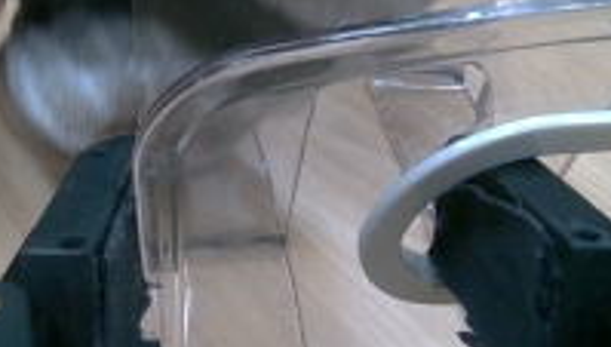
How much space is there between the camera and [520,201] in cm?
8.5

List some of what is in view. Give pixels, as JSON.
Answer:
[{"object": "clear end wall", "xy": [575, 16]}]

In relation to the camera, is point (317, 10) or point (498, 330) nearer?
point (498, 330)

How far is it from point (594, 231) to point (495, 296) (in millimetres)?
17

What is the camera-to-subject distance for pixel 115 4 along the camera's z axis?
166mm

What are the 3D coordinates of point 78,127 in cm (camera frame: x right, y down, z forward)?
(-6.2, -1.3, 17.6)

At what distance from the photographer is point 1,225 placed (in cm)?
22.4

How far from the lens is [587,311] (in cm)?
7.9

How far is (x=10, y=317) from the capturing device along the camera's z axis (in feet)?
0.208

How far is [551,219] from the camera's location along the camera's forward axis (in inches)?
3.17

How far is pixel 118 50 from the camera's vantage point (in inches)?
6.78

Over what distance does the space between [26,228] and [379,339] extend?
124mm

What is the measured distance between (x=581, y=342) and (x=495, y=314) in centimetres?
1.2

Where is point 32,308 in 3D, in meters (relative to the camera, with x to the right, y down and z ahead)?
(-0.029, 0.014, 0.068)

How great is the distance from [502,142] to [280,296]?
0.142m

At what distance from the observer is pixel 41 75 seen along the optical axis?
0.565 feet

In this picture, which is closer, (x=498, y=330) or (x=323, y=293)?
(x=498, y=330)

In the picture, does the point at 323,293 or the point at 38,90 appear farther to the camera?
the point at 323,293
